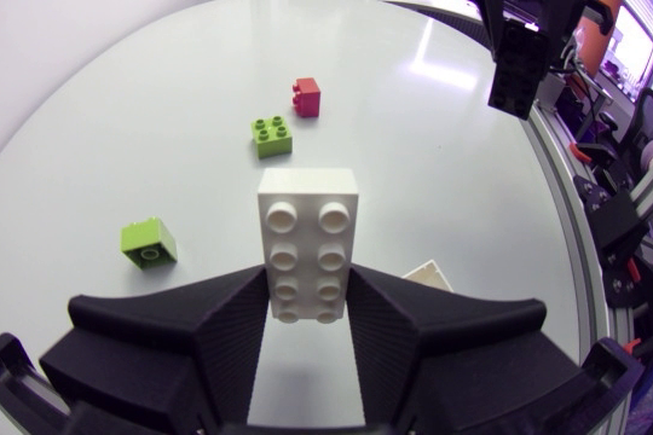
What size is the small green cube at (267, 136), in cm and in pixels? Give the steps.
Physical size ≈ 3.0 cm
Edge pixels: (254, 140), (289, 132)
Size in the image = sqrt((289 - 254)^2 + (140 - 132)^2) = 36 px
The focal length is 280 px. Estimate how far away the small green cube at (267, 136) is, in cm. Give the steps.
Depth = focal length * physical size / size in the image = 280 * 3.0 / 36 = 23.3 cm
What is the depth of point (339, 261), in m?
0.100
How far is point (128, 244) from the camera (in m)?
0.152
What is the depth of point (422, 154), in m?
0.257
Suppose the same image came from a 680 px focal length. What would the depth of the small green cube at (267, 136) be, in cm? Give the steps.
Depth = focal length * physical size / size in the image = 680 * 3.0 / 36 = 56.7 cm
